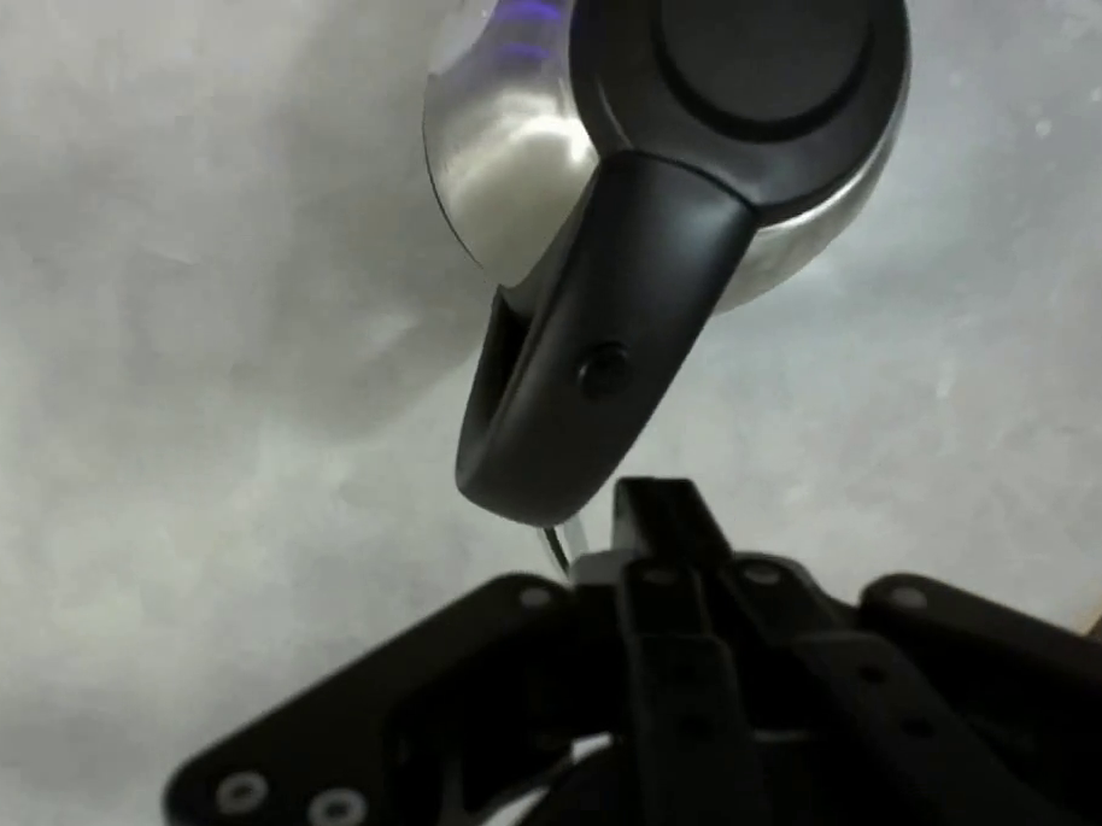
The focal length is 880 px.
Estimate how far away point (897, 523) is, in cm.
49.9
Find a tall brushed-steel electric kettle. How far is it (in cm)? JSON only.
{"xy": [661, 130], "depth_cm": 21.4}
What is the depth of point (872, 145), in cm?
22.4
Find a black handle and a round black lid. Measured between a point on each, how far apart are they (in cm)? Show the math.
Black handle: at (623, 287), depth ≈ 22.0 cm
Round black lid: at (762, 56), depth ≈ 21.4 cm
Offset across the image ≈ 6.4 cm
Depth offset = 22.0 - 21.4 = 0.6 cm
Straight-line distance = √(offset across the image² + depth offset²) = √(6.4² + 0.6²) = 6.4 cm
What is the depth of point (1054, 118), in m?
0.444
